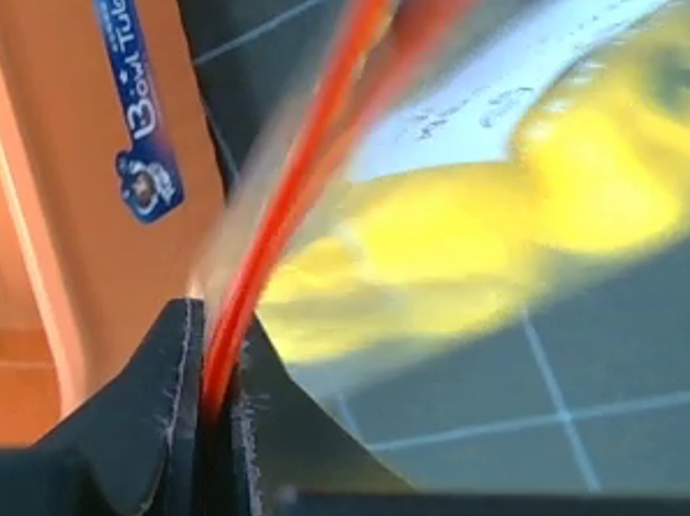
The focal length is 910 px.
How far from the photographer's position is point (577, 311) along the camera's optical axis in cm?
41.0

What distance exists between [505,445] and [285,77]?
0.668 feet

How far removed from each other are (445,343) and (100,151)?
7.61 inches

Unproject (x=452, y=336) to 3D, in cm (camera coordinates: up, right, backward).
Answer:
(-3.6, 4.9, -43.7)

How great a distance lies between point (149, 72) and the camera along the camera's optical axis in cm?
36.8

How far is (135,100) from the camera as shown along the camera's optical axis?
35.7 cm

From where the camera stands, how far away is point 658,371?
40.7cm

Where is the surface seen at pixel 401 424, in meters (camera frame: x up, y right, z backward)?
(-0.083, 0.027, -0.468)

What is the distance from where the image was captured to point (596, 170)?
0.38 metres

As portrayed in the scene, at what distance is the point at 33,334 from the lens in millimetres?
502

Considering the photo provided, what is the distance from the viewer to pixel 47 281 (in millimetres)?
294

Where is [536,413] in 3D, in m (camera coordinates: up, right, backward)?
(-0.071, 0.087, -0.437)

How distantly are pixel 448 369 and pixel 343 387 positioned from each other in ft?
0.19

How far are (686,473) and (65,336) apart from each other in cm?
27.8

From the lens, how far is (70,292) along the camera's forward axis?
30.2 centimetres

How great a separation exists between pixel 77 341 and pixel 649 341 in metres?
0.24

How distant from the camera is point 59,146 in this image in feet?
1.01
